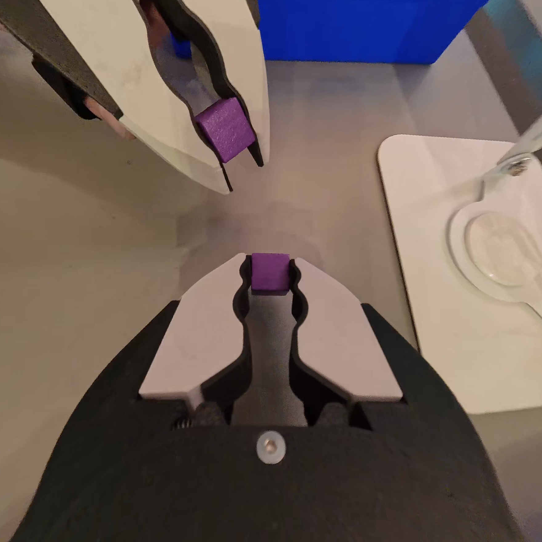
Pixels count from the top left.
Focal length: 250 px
Question: Need the closer of point (x=132, y=162) and the blue box at (x=358, y=21) to the camera.
Answer: point (x=132, y=162)

Question: Point (x=32, y=254) — depth, in m? Just the number.
Answer: 0.153

Question: What is the depth value of point (x=18, y=305), in m? Just the number.
Answer: 0.144

Question: Determine the distance from point (x=132, y=162) to the blue box at (x=358, y=21). [m] Just the number.
Answer: 0.224

